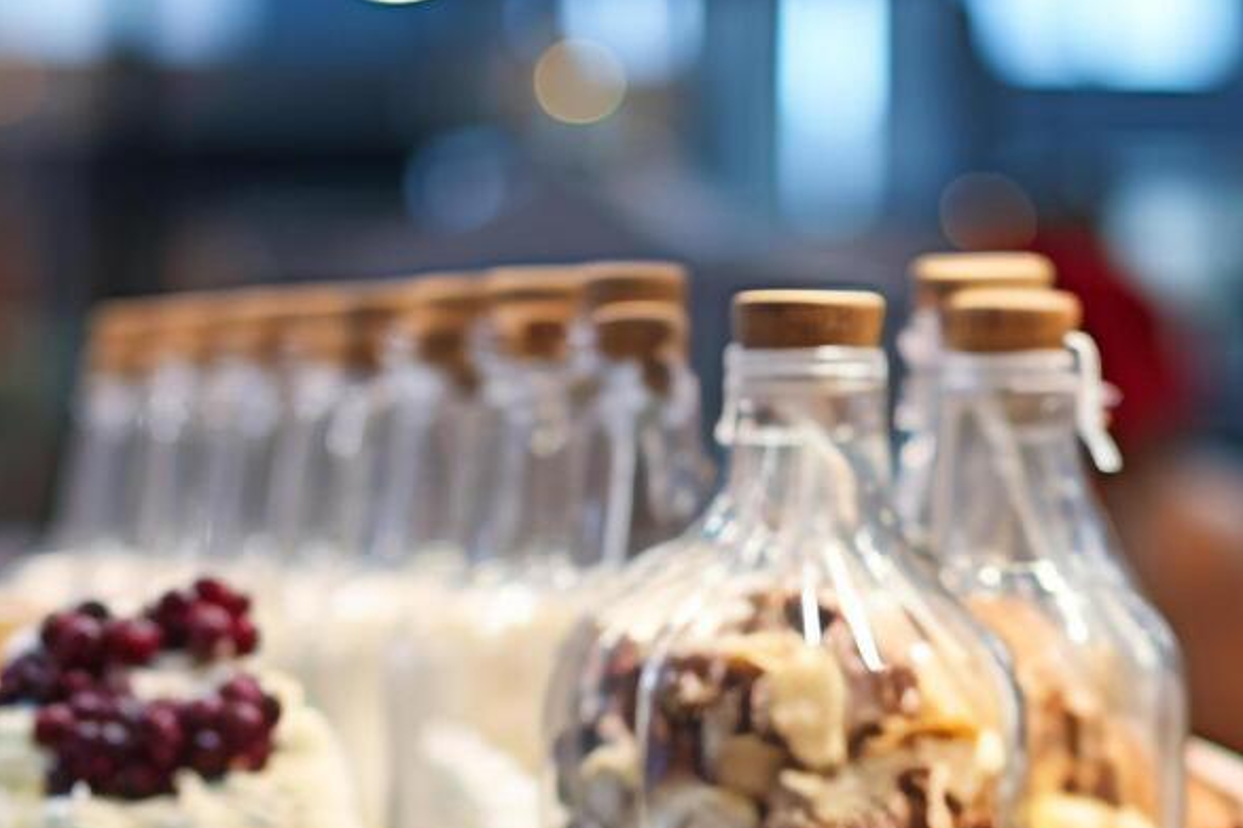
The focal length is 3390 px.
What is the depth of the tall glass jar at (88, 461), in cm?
291.4
